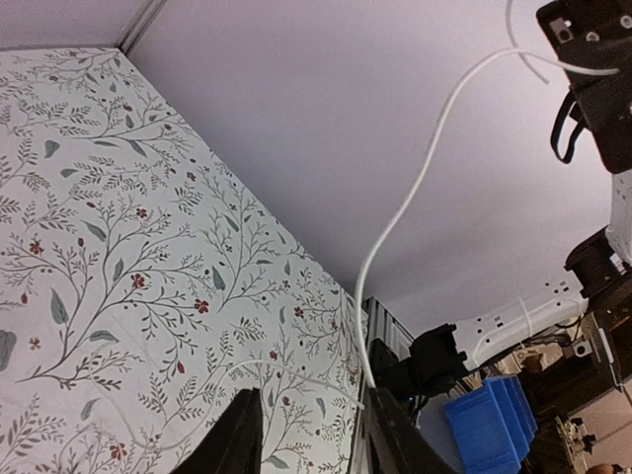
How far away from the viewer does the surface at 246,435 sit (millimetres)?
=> 78 millimetres.
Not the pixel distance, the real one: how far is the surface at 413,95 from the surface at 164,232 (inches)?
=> 16.7 inches.
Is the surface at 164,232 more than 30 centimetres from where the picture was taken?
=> Yes.
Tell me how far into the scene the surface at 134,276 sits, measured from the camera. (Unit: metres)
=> 0.297 metres.
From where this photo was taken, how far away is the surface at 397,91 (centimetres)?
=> 50.3 centimetres.
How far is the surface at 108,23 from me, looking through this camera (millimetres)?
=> 451 millimetres.
